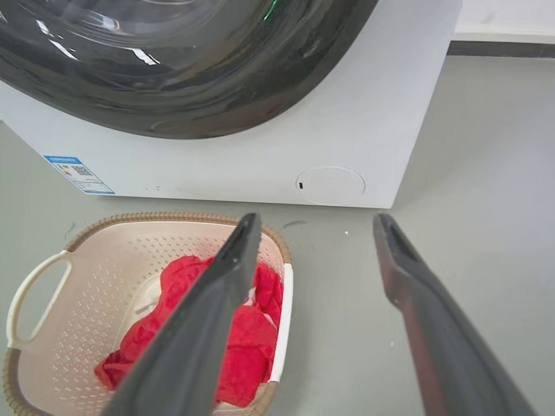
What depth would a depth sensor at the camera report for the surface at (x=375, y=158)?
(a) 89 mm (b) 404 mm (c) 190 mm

b

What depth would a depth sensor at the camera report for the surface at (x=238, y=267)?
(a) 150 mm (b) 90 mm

b

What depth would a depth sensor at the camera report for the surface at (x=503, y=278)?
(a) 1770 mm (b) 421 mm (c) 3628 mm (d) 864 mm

b

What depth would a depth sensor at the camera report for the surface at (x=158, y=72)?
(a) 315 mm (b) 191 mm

a

